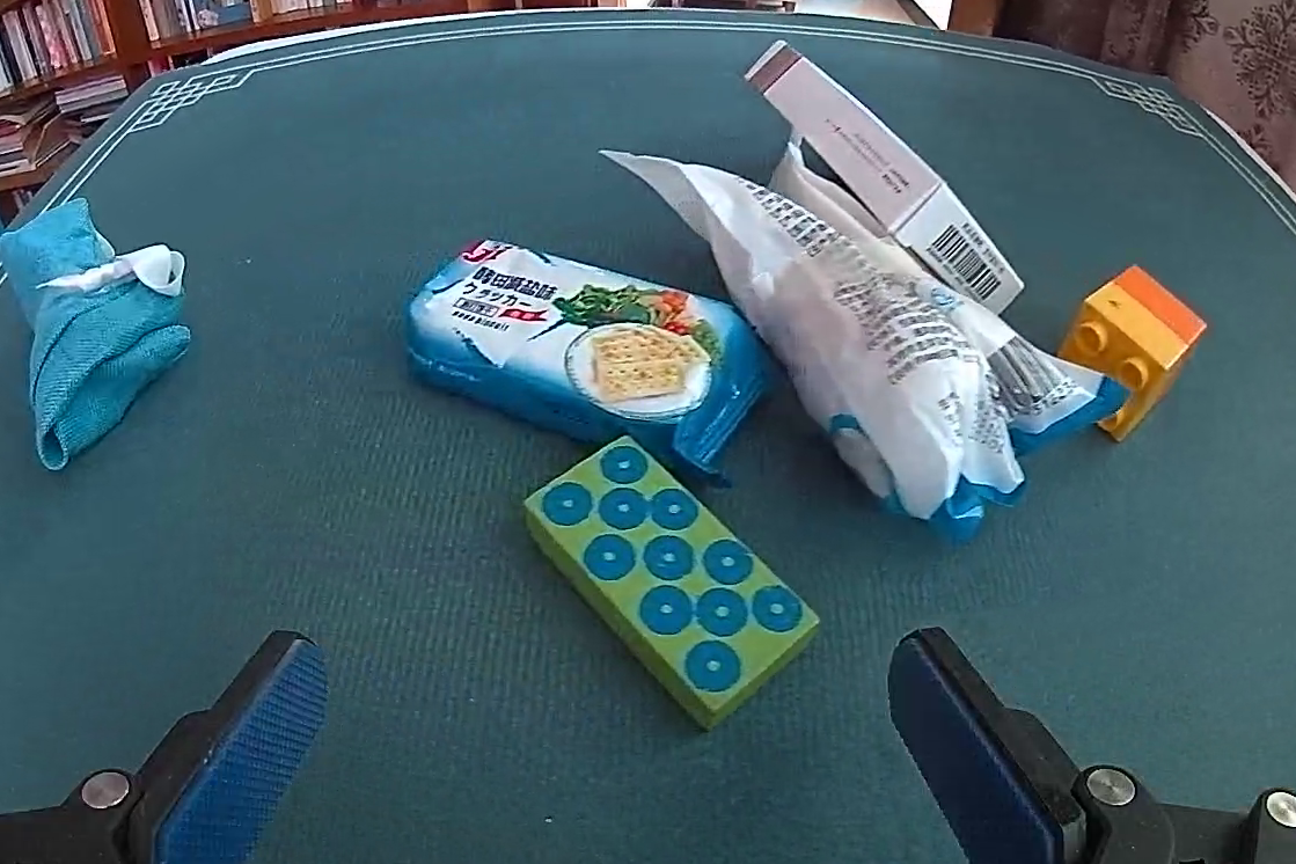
Query: Suppose two grippers wait at opposite side edges of the image. Which one, left or right, has the longer reach to the blue cloth near [101, 346]?
Result: right
Query: If you kept only the pixel columns with index below width / 2, would the blue cloth near [101, 346] still be visible?
Result: yes
